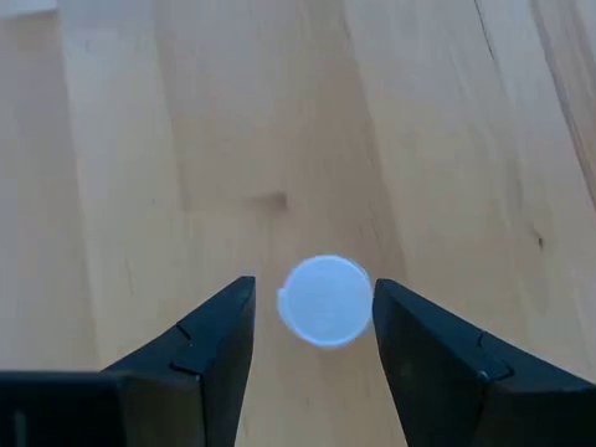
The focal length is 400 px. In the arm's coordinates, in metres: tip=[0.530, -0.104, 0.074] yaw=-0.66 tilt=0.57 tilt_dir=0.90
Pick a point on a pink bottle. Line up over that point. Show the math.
Pink bottle: at (327, 299)
Going straight down, the gripper lands at: (313, 299)
Error right in the image ≈ 0.004 m
Error up in the image ≈ -0.001 m
Image right, in the arm's axes = (cos(yaw), sin(yaw)) = (cos(-0.66), sin(-0.66)) = (0.790, -0.613)
Image up, in the arm's axes = (-sin(yaw), cos(yaw)) = (0.613, 0.790)
Move = error right × image right + error up × image up = 0.004 × (0.790, -0.613) + (-0.001) × (0.613, 0.790) = (0.003, -0.003) m
Goal = tip + move = (0.530, -0.104) + (0.003, -0.003) = (0.533, -0.107) m
Distance to move = √(0.003² + (-0.003)²) = 0.004 m
Lined up before moving (within 0.02 m)? 0.004 < 0.02, so yes
